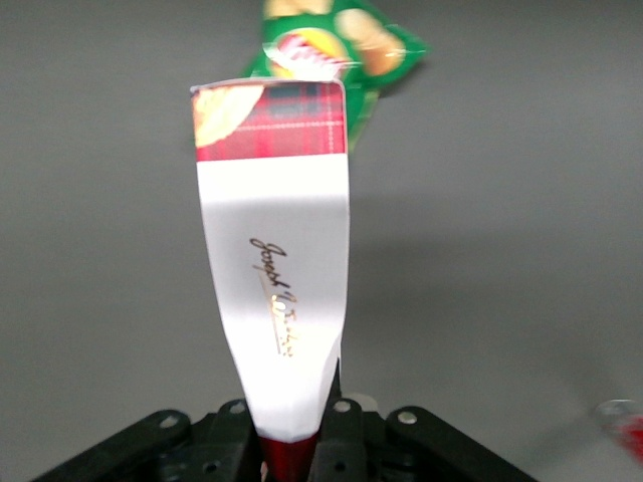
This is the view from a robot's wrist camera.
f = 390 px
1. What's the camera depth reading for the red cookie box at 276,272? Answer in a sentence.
It's roughly 11.1 centimetres from the lens.
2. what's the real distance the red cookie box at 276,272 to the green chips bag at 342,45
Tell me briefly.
Somewhere around 31.2 centimetres.
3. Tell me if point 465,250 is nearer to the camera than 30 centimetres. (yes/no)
no
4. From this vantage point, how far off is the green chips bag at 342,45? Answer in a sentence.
Its depth is about 35.5 centimetres.
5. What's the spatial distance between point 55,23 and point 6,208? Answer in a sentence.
It's about 21.8 centimetres.
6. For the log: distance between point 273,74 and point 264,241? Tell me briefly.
31.2 centimetres or so.
